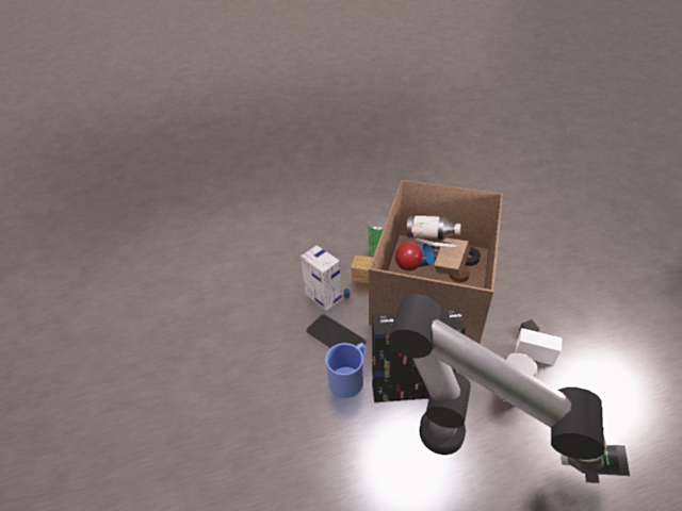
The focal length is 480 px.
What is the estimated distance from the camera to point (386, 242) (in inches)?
53.13

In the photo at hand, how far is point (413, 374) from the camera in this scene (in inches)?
42.64

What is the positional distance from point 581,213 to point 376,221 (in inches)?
29.26

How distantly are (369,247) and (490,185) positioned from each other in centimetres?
58.7

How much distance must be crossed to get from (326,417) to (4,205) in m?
1.541

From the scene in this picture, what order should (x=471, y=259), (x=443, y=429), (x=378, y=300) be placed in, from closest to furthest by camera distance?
(x=443, y=429) < (x=378, y=300) < (x=471, y=259)

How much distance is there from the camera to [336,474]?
1.041 meters

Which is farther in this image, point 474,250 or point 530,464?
point 474,250

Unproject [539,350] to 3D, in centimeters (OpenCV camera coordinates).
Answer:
(49.8, 23.9, 119.8)

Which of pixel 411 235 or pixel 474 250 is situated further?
pixel 474 250

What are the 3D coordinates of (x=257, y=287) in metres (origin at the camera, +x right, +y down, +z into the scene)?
(-0.255, 0.099, 1.457)

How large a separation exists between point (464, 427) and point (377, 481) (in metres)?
0.225

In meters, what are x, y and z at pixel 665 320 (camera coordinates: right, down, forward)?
(0.885, 0.179, 1.303)

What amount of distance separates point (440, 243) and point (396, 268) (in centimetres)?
24.2

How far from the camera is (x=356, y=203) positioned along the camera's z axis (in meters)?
1.744

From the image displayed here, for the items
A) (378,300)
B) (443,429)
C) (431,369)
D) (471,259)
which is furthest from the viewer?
(471,259)

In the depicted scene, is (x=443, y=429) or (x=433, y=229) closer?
(x=443, y=429)

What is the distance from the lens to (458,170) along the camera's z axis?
1.871m

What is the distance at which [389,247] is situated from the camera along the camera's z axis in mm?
1428

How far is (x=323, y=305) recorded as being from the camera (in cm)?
137.5

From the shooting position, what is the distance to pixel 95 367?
4.166ft

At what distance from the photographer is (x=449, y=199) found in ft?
4.763

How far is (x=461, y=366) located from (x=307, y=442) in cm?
46.4
